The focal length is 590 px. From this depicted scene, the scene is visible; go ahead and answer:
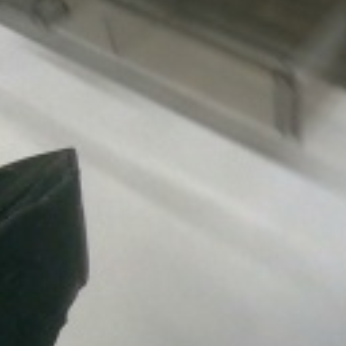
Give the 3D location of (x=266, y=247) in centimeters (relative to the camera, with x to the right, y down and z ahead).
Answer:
(3.3, 2.6, 20.9)

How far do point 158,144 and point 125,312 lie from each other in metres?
0.072

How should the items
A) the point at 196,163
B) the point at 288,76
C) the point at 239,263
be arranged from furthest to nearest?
the point at 196,163 > the point at 239,263 > the point at 288,76

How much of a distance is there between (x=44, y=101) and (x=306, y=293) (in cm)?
14.2

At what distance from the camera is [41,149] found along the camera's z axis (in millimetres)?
251

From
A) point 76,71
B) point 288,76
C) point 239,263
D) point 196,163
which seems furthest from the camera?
point 76,71

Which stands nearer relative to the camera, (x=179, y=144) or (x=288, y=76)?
(x=288, y=76)

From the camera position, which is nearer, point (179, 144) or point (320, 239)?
point (320, 239)

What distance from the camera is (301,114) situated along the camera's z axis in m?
0.186

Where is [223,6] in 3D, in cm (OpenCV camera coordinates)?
(2.4, -8.0, 28.2)

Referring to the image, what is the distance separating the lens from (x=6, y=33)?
0.988ft

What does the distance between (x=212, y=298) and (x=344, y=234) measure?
0.053 m

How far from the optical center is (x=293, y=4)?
0.238 meters

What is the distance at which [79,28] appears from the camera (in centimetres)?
23.2

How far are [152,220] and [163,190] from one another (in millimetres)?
14

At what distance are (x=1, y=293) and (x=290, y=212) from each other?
0.509ft

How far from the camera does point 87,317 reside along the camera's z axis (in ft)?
0.665

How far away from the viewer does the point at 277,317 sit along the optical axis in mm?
192

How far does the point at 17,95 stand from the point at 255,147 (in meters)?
0.107

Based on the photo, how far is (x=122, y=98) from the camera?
10.45 inches

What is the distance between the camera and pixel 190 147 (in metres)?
0.243

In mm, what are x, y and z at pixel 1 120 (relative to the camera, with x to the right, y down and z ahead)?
(-68, -22, 264)
